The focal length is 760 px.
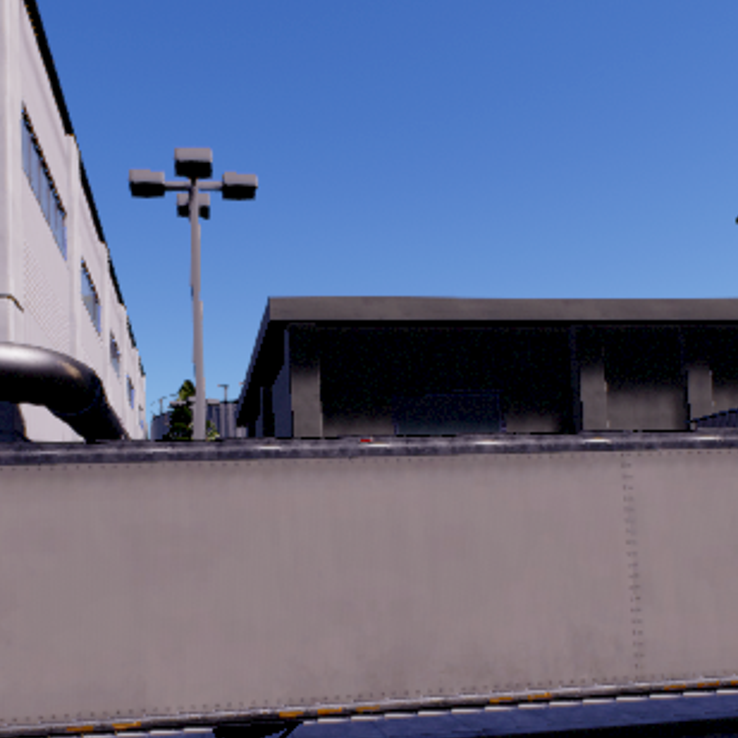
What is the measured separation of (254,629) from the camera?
725 cm

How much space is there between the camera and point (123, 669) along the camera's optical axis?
6875mm

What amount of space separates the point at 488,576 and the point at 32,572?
4.62 meters

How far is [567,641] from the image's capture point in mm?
7944

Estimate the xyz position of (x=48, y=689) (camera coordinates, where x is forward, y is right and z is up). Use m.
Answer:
(6.68, -3.08, -3.08)

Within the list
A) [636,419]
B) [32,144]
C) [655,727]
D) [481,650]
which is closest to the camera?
[481,650]

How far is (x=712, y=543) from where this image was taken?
8572mm

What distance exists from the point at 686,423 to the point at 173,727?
24864mm

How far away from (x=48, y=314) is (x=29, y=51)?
5834 mm

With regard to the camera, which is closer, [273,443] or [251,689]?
[251,689]

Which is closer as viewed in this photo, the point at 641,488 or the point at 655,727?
the point at 641,488

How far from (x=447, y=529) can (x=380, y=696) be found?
185 cm

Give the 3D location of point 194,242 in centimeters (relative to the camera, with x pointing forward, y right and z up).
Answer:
(1520, -345, 232)

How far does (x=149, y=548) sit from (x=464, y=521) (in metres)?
3.27

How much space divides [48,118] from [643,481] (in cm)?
1798

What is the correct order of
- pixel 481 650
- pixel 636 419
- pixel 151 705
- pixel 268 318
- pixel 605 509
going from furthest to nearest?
pixel 636 419 → pixel 268 318 → pixel 605 509 → pixel 481 650 → pixel 151 705

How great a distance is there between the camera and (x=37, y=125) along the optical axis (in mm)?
18584

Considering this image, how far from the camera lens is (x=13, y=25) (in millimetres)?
15543

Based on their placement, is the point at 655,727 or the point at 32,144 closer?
the point at 655,727

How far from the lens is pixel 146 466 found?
7392mm

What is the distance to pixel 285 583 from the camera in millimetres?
7425

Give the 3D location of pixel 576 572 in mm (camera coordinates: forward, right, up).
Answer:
(8140, 2193, -2225)

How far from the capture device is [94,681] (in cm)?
679
